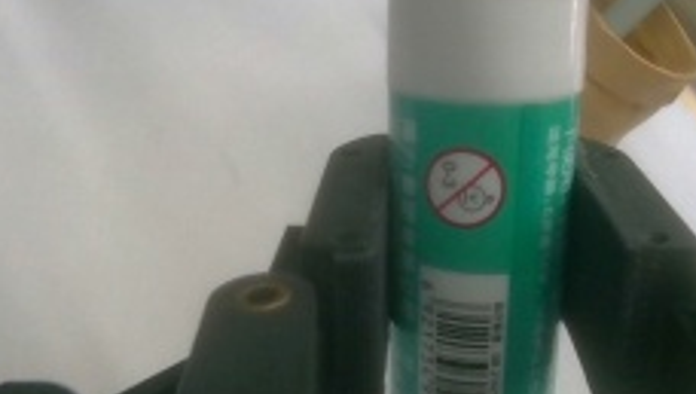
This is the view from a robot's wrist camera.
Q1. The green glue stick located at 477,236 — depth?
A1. 7.7 centimetres

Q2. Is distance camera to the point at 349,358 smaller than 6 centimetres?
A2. no

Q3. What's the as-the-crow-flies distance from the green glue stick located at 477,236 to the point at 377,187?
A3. 1.6 centimetres

